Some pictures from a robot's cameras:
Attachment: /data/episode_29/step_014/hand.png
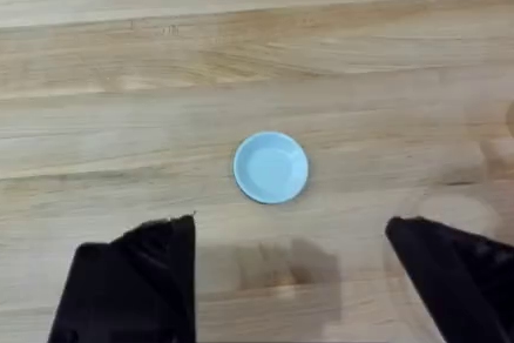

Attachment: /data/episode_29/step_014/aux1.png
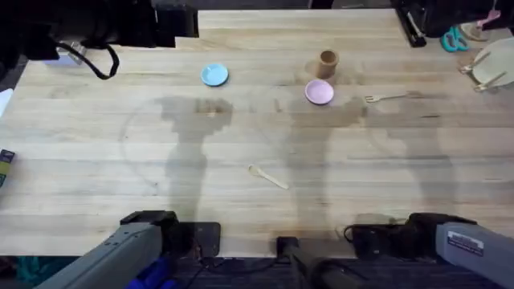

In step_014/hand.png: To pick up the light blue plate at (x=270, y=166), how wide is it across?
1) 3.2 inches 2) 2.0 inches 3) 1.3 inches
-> 1)
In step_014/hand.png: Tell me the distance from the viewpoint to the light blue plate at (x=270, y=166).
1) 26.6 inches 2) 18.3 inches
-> 2)
